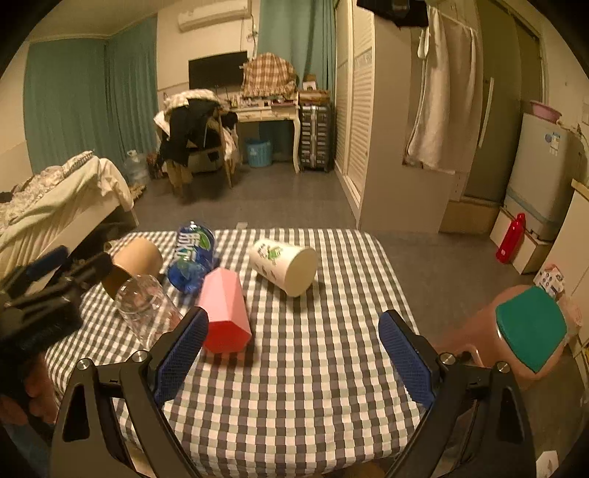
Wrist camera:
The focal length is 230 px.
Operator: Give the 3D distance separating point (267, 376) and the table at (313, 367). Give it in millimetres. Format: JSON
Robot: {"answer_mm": 53}
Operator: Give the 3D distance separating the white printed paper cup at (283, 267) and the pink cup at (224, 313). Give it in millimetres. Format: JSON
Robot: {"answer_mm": 98}
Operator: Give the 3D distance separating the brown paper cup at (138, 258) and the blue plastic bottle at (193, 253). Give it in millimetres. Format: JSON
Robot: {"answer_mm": 90}
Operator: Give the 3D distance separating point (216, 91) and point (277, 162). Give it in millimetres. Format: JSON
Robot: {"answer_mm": 1226}
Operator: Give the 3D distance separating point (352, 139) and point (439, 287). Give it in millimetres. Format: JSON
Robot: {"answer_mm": 1301}
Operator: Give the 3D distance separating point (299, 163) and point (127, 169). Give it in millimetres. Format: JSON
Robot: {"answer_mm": 2063}
